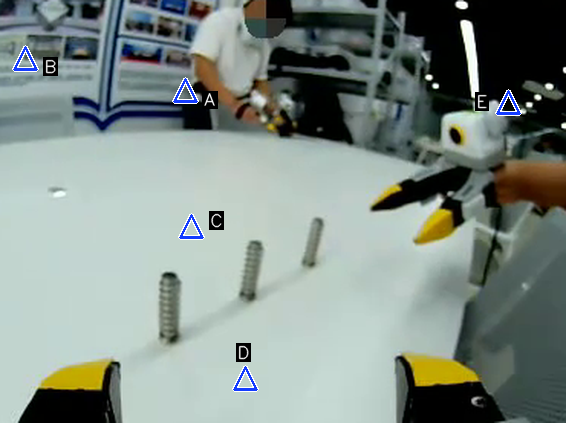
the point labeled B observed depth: 1.386 metres
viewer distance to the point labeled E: 3.643 metres
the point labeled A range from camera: 2.613 metres
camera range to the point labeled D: 0.204 metres
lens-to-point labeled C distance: 0.429 metres
